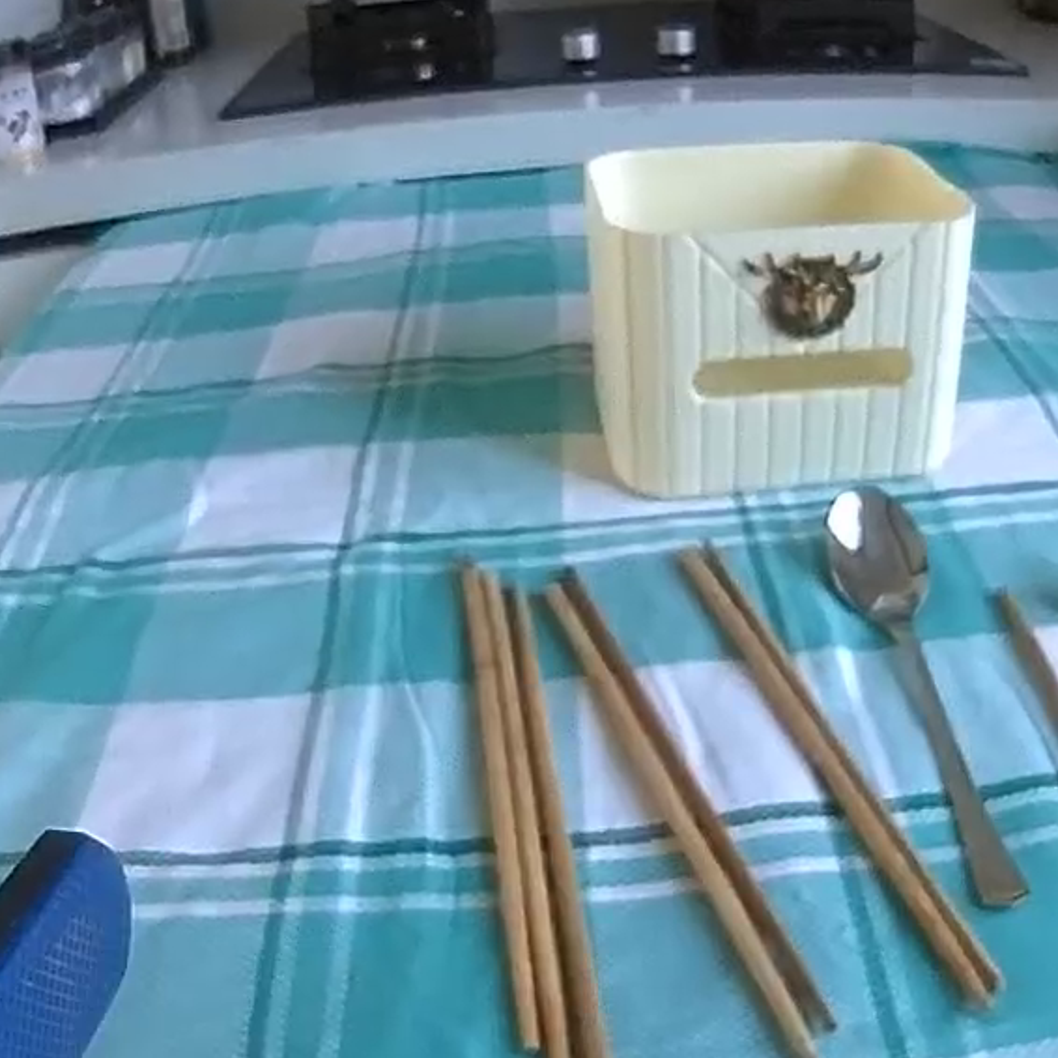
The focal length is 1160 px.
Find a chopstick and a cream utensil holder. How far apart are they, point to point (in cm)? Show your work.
Chopstick: at (961, 954), depth ~ 30.2 cm
Cream utensil holder: at (774, 294), depth ~ 46.5 cm
Difference in the image plane ~ 21.8 cm
Depth difference = 46.5 - 30.2 = 16.3 cm
Total distance = sqrt(difference in the image plane**2 + depth difference**2) = sqrt(21.8**2 + 16.3**2) = 27.2 cm
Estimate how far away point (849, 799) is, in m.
0.36
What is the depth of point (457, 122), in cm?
89.3
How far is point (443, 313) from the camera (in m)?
0.70
